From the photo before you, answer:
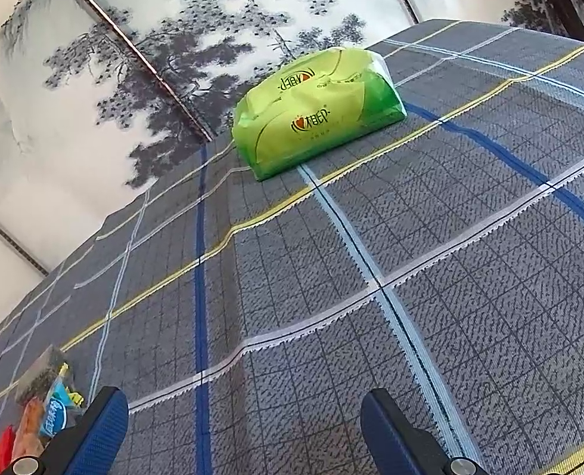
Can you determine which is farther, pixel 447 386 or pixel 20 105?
pixel 20 105

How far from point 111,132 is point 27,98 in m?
0.19

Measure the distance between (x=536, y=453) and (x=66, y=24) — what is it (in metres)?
0.75

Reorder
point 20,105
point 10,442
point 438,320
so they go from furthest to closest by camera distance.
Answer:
point 20,105
point 10,442
point 438,320

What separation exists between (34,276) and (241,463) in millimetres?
836

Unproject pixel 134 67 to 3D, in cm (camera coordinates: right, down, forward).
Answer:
(-25.9, -30.7, 55.1)

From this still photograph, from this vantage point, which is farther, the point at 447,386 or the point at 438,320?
the point at 438,320

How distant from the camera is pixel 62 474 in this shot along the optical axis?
55mm

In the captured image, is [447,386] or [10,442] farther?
[10,442]

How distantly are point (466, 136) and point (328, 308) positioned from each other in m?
0.14

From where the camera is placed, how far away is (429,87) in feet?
0.96

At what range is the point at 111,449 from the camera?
0.08 meters

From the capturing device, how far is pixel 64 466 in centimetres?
5.7

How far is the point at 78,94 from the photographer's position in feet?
1.80

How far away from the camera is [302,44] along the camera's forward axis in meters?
0.61

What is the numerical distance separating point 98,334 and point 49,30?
561mm

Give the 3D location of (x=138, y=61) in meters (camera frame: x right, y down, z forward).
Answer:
(-0.251, -0.316, 0.548)

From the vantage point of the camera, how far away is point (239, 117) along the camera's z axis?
29.5cm

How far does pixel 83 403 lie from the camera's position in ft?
0.70

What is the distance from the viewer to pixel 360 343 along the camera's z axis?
14.7 cm

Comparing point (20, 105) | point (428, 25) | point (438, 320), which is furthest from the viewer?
point (20, 105)

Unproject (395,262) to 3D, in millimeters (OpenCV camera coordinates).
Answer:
(50, 11, 171)

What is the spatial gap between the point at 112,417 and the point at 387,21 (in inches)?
30.45
